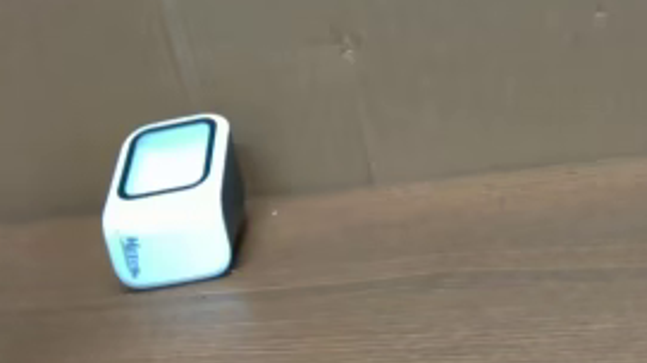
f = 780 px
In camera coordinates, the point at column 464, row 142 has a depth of 24.7 inches.
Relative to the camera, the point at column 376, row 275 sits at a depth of 20.4 inches.
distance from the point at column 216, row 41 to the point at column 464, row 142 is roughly 8.7 inches
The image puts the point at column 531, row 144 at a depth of 24.1 inches.
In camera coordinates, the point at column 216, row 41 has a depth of 25.6 inches.
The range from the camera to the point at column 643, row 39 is 21.9 inches.
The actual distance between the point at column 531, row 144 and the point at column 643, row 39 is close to 4.5 inches.
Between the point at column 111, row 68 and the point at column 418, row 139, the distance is 10.9 inches.
